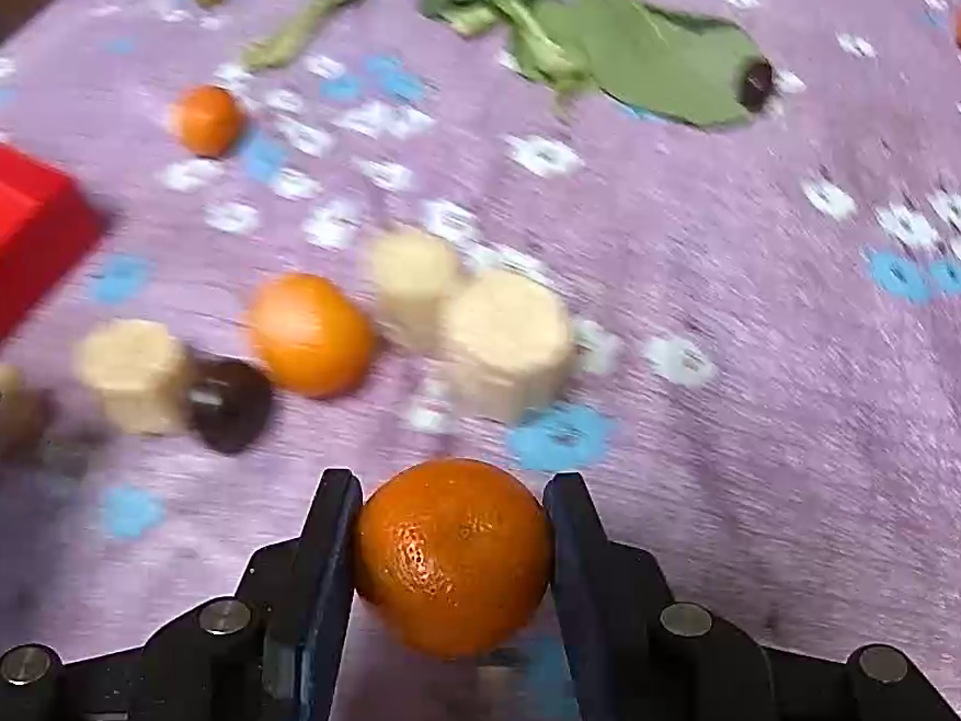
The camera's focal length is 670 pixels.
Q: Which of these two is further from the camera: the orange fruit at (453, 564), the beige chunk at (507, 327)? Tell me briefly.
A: Looks like the beige chunk.
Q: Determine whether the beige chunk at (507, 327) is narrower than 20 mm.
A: No
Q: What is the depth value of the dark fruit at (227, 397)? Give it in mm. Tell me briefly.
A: About 177 mm.
